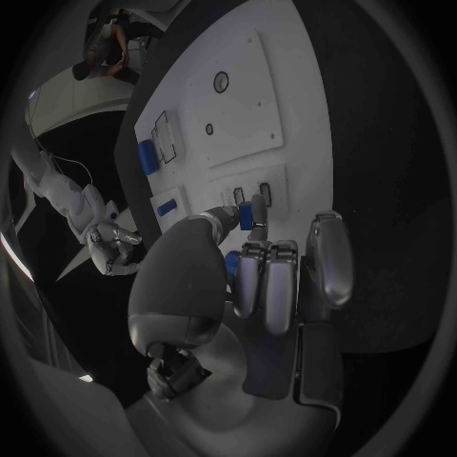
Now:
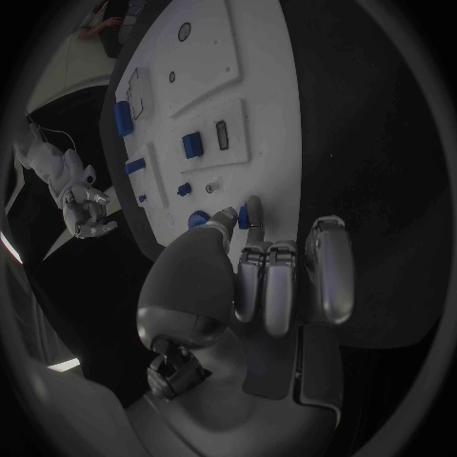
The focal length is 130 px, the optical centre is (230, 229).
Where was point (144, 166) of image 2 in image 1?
[175, 206]
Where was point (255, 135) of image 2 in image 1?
[294, 196]
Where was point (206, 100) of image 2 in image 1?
[247, 158]
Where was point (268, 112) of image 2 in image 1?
[307, 178]
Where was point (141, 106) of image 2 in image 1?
[173, 152]
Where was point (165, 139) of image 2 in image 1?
[200, 185]
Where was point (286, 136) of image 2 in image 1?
[320, 198]
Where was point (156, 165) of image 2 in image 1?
[189, 207]
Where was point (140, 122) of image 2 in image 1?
[169, 164]
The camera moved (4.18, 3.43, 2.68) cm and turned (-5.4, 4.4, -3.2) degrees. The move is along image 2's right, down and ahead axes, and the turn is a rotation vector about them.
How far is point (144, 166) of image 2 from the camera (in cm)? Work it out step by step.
In image 1: (175, 206)
Lens distortion: too large to triangulate
Depth ≈ 21.2 cm
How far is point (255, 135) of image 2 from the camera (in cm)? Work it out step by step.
In image 1: (294, 196)
Lens distortion: too large to triangulate
Depth ≈ 11.5 cm
